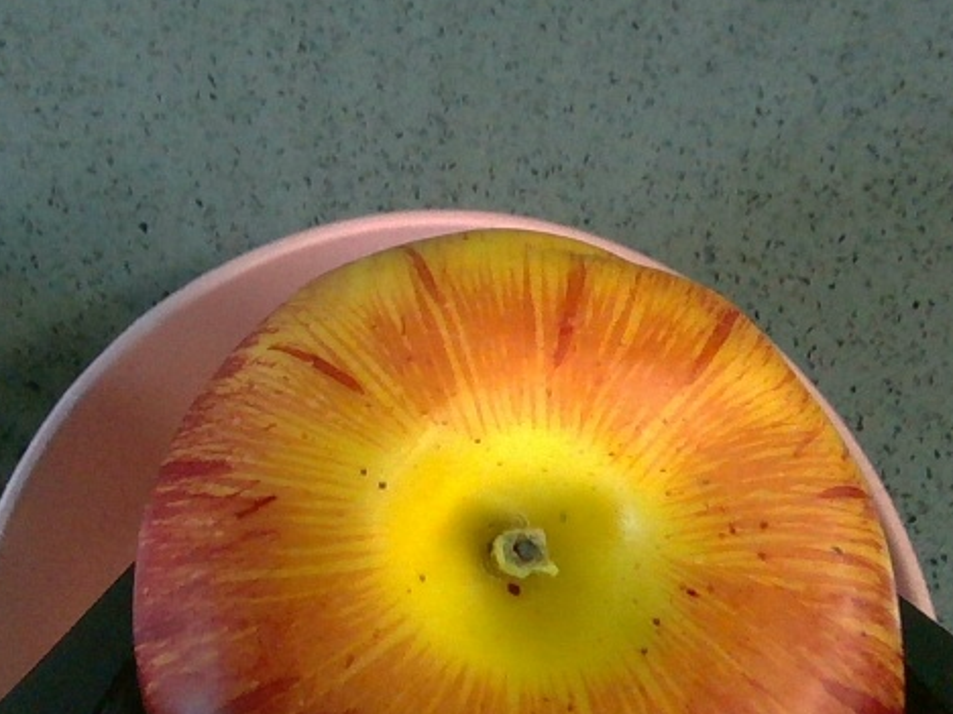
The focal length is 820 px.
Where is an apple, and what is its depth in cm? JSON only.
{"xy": [512, 538], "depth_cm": 6.8}
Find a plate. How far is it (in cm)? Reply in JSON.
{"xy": [64, 527], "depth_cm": 11.6}
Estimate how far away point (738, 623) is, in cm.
6.3
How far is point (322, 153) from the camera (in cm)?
20.6
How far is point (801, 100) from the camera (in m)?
0.22
